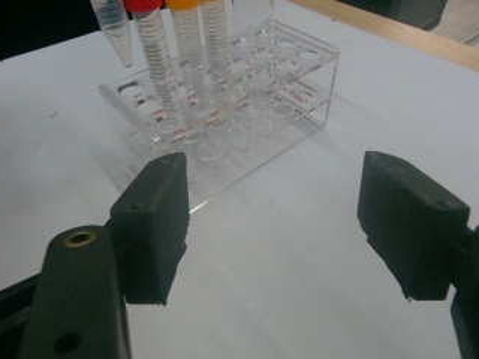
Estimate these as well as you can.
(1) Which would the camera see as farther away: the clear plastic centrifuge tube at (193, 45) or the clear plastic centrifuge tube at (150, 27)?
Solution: the clear plastic centrifuge tube at (193, 45)
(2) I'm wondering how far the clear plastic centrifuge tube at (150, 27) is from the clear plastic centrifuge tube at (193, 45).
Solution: 3.7 centimeters
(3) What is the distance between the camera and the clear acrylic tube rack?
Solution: 21.7 centimeters
